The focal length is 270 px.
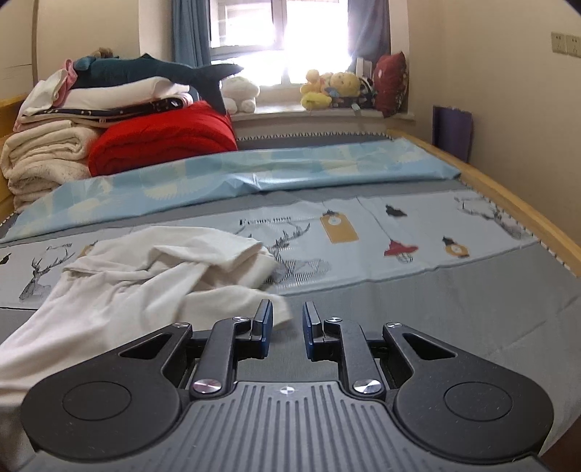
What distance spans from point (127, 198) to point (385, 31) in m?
1.92

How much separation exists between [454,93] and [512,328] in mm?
1393

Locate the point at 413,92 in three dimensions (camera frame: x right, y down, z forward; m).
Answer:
(0.701, -0.845, 1.231)

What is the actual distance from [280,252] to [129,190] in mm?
620

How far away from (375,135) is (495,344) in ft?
4.28

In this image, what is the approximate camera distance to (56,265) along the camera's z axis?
1.681 ft

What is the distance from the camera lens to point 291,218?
2.085ft

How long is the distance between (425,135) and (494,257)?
46.31 inches

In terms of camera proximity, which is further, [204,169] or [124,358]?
[204,169]

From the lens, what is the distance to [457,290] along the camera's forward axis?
39.7 centimetres

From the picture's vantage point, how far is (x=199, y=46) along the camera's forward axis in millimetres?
1512

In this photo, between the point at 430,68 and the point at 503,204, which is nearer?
the point at 503,204

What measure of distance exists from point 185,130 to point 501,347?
0.99 m

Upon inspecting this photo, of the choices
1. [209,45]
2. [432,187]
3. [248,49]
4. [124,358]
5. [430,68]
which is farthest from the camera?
[248,49]

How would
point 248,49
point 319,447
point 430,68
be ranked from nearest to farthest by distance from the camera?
1. point 319,447
2. point 430,68
3. point 248,49

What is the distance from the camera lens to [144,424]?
0.133 feet

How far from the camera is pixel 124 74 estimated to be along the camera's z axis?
2.721ft

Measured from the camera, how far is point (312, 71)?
4.503ft

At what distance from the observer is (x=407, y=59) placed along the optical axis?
113.5 centimetres

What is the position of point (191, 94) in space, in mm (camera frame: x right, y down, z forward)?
(-407, -637, 986)

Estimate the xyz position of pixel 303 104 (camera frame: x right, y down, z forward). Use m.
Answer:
(0.087, -0.740, 1.311)

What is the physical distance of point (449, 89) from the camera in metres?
1.15

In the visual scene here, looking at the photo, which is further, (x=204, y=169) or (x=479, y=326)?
(x=204, y=169)
